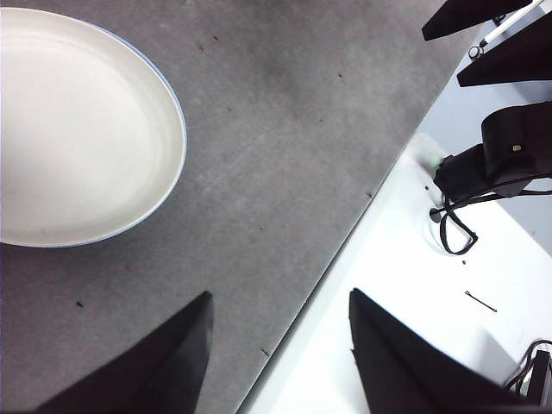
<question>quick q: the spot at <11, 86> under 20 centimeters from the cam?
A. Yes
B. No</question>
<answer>B.</answer>
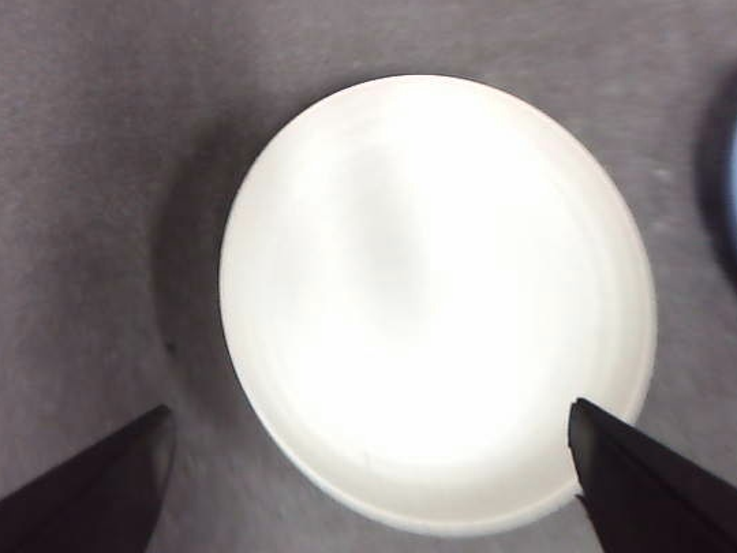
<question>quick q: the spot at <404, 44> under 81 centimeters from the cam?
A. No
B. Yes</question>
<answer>B.</answer>
